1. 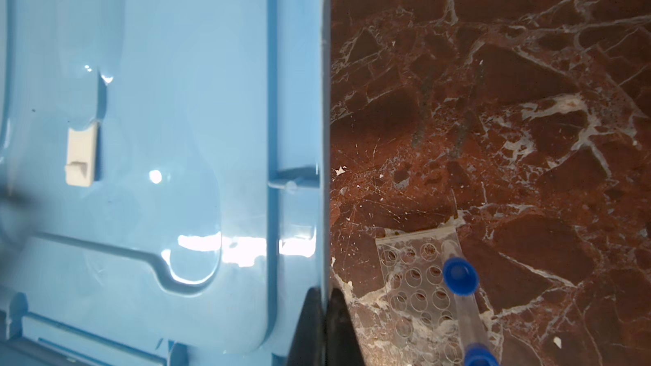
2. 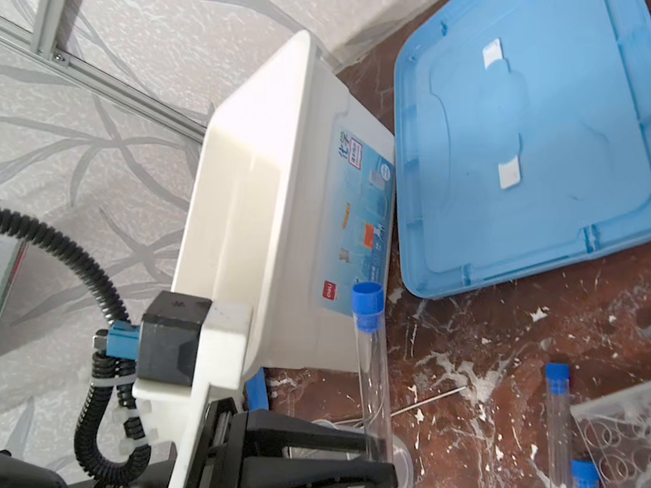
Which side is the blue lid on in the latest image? Right
